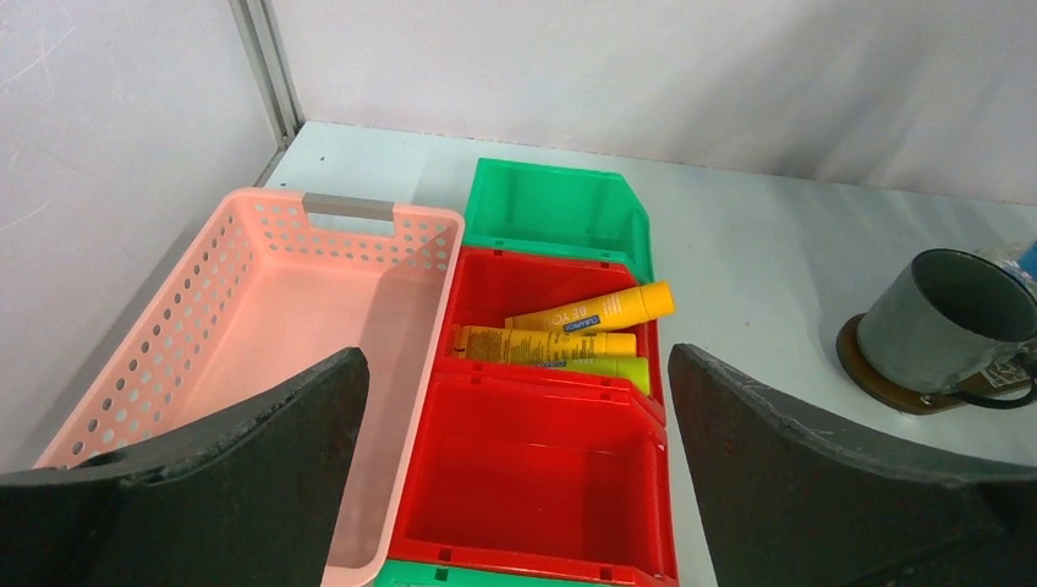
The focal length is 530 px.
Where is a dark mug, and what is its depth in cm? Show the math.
Pixel: (966, 299)
Edges: (940, 393), (969, 254)
Span in pixels = sqrt((969 - 940)^2 + (393 - 254)^2) = 142 px
Actual span ≈ 11.3 cm
Distance from the camera = focal length * actual span / span in pixels = 530 * 11.3 / 142 = 42.2 cm
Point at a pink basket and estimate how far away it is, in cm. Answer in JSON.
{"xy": [286, 290], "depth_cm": 49.2}
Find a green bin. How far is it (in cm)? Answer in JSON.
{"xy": [566, 213], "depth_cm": 54.7}
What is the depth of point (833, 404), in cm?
45.4
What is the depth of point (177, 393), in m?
0.40
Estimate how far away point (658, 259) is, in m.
0.56
